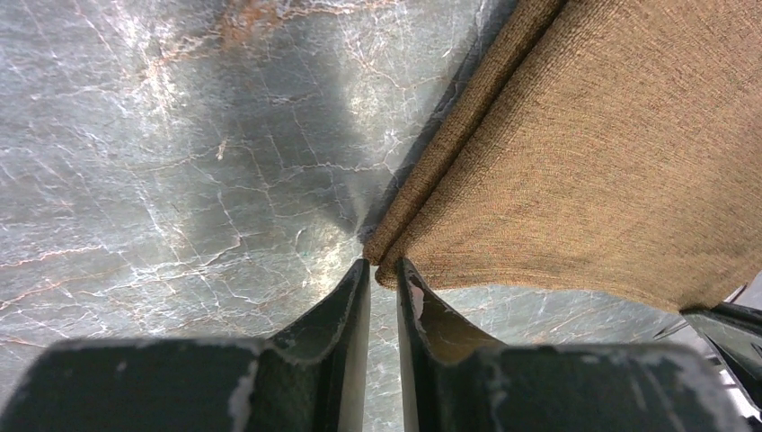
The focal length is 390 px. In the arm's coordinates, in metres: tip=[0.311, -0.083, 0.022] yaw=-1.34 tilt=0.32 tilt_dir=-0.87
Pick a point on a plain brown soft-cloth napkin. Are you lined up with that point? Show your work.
Plain brown soft-cloth napkin: pixel (583, 186)
Where the gripper would land: (375, 249)
Gap right in the image ~ 0.094 m
Gap up in the image ~ 0.010 m
Image right, in the arm's axes = (cos(yaw), sin(yaw)) = (cos(-1.34), sin(-1.34)) = (0.229, -0.973)
Image up, in the arm's axes = (-sin(yaw), cos(yaw)) = (0.973, 0.229)
Move = gap right * image right + gap up * image up = 0.094 * (0.229, -0.973) + 0.010 * (0.973, 0.229) = (0.031, -0.089) m
Goal = tip + move = (0.311, -0.083) + (0.031, -0.089) = (0.342, -0.172) m
Length of the move = sqrt(0.031**2 + (-0.089)**2) = 0.094 m
Lined up (within 0.02 m)? 0.094 >= 0.02, so no
